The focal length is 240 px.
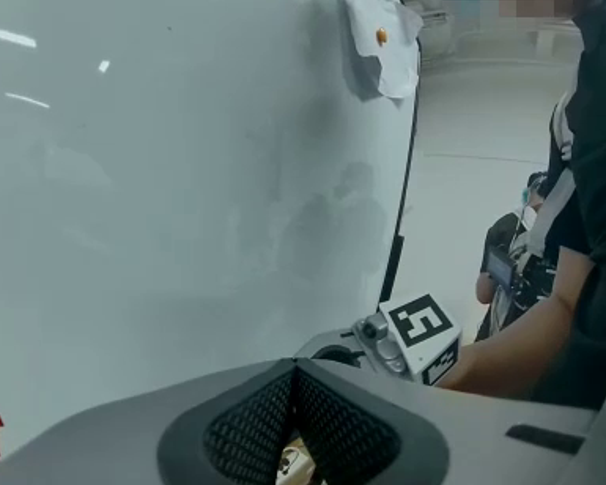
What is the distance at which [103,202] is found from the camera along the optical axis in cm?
11.6

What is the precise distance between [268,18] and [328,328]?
413 millimetres

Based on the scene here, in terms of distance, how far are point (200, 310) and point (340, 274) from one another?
23.4 cm

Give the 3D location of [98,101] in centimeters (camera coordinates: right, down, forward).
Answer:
(-11.9, -8.3, 9.9)

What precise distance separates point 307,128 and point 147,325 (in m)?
0.243

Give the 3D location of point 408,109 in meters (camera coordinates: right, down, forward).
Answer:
(0.252, -0.314, 0.495)

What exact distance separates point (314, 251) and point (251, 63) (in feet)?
0.713

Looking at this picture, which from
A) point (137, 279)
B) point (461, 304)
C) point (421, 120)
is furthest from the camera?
point (421, 120)

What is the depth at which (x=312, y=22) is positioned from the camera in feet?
0.710

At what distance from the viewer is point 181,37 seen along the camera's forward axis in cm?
12.4

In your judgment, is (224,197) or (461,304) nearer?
(224,197)

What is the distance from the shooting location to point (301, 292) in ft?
0.979

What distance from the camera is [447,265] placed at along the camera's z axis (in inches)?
66.33

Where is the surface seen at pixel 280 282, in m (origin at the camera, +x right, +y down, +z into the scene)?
(-0.025, 0.045, 0.263)

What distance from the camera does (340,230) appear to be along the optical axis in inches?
13.57

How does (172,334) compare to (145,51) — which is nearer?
(145,51)

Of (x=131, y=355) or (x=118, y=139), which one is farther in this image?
(x=131, y=355)

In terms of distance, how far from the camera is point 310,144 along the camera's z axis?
257 mm

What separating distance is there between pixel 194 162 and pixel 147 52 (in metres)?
0.084

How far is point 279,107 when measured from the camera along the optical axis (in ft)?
0.690

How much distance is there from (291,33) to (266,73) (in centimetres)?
6.5

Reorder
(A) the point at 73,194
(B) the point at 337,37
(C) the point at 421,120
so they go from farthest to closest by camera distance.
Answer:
(C) the point at 421,120, (B) the point at 337,37, (A) the point at 73,194

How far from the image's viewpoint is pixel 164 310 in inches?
6.31
